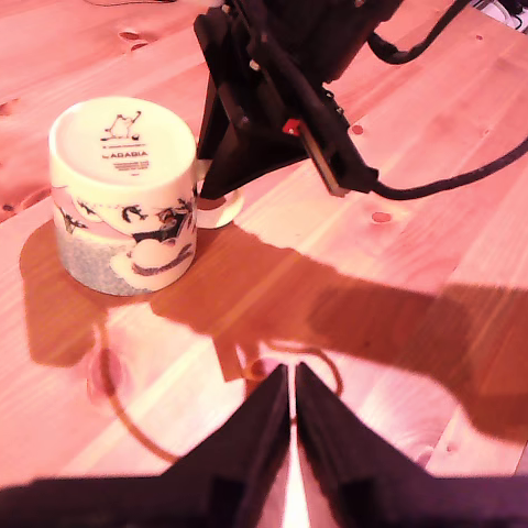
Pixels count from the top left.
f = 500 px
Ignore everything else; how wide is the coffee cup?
around 3.8 inches

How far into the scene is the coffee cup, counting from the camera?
around 9.4 inches

